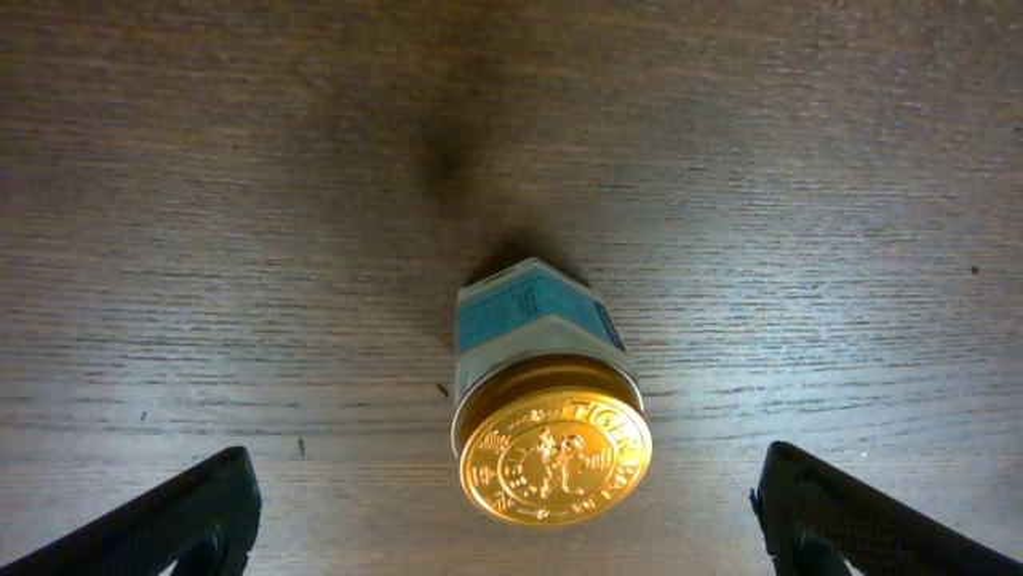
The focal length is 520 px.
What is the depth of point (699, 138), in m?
0.13
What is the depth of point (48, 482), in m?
0.16
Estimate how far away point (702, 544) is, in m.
0.20
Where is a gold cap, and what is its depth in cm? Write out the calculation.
Pixel: (555, 453)
Edges: (461, 456), (651, 456)
Apparent size = 651 - 461 = 190 px
True size ≈ 3.8 cm
Distance = focal length * true size / apparent size = 520 * 3.8 / 190 = 10.4 cm
